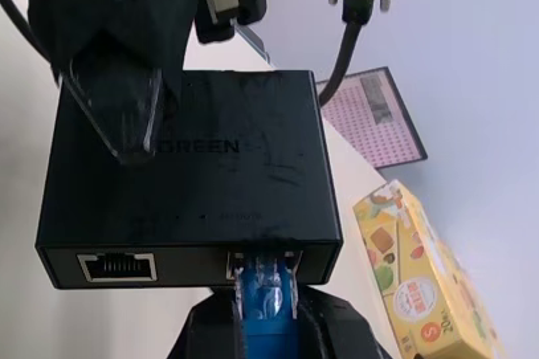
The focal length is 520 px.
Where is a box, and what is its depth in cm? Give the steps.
Pixel: (191, 167)
Endpoints: (46, 181), (332, 178)
Size in the image = sqrt((332 - 46)**2 + (181 - 178)**2) = 286 px
Real size ~ 5.9 cm
Distance from the camera = focal length * real size / size in the image = 520 * 5.9 / 286 = 10.7 cm
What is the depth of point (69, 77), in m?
0.089
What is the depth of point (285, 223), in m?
0.103
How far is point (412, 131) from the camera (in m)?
0.866
